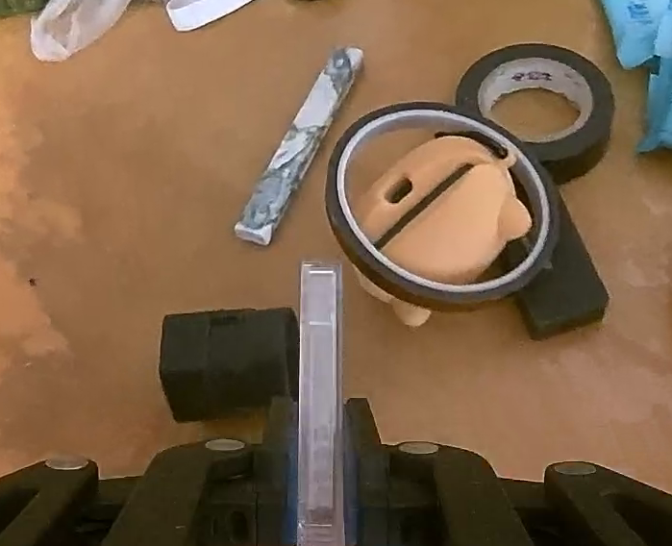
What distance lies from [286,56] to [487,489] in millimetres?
330

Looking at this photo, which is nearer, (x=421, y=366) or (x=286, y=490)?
(x=286, y=490)

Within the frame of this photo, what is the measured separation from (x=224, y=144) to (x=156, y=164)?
3.8 cm

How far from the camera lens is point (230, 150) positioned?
0.352 m

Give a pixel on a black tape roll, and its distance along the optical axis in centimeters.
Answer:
(535,100), 32.6 centimeters

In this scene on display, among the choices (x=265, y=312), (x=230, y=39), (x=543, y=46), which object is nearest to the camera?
(x=265, y=312)

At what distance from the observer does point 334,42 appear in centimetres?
37.8

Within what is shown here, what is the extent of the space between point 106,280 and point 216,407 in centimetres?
11.0

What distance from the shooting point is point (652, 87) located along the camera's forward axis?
0.301 meters

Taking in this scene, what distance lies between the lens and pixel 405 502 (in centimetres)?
9.2

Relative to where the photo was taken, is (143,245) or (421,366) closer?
(421,366)

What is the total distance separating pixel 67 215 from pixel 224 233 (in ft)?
0.304

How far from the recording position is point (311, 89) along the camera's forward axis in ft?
1.146

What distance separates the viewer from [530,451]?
0.818ft

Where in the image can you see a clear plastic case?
[321, 403]

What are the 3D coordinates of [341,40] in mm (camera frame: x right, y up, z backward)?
(3, 125, -376)

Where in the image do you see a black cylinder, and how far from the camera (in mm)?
(228, 364), 248 mm

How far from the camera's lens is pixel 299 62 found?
0.375m

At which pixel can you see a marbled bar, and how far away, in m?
[305,143], 0.331 m

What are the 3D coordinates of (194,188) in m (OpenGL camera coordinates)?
(-0.069, 0.041, -0.345)

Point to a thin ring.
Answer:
[439,210]

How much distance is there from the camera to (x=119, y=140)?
14.74 inches
